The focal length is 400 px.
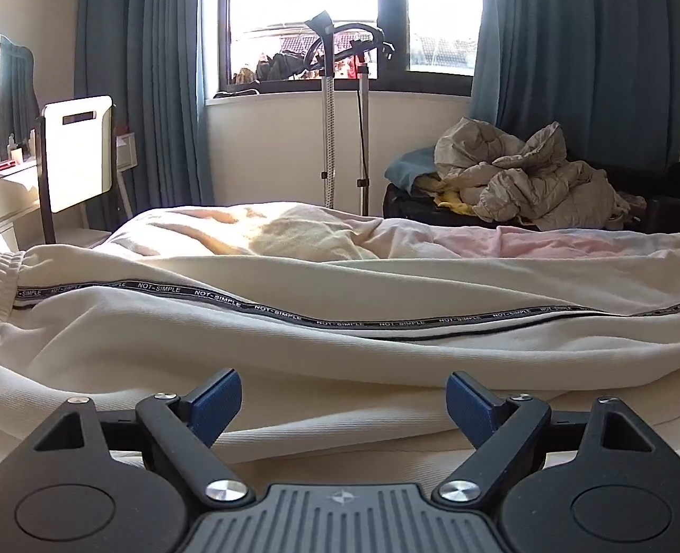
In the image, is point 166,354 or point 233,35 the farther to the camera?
point 233,35

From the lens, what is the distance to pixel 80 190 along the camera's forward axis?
3.546 ft

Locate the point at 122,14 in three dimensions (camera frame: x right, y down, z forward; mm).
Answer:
(-1019, -1227, 1349)

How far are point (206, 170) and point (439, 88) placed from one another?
3.641 ft

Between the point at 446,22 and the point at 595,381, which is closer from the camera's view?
the point at 595,381

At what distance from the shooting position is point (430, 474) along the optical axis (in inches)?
8.20

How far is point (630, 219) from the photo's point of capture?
122.0cm

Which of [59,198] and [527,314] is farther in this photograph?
[59,198]

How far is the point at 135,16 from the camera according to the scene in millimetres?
1346

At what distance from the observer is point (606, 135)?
4.836ft

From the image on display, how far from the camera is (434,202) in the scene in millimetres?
1331

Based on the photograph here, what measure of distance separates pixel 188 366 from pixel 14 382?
0.123m

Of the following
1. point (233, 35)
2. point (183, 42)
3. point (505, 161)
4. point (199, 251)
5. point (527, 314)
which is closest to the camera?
point (527, 314)

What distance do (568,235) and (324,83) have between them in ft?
3.466

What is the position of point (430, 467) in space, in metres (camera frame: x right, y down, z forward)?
(0.054, 0.113, 0.213)

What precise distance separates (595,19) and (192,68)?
1.815 meters

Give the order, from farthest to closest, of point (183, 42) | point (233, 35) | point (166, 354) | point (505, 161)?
point (233, 35), point (183, 42), point (505, 161), point (166, 354)

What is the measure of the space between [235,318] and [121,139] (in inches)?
61.18

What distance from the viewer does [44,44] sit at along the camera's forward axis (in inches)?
45.70

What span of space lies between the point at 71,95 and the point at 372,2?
59.42 inches

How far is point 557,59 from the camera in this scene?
1.349 metres

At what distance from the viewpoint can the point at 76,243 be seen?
1.213 metres

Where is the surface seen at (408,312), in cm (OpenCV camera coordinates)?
(6.1, 3.1, 34.8)
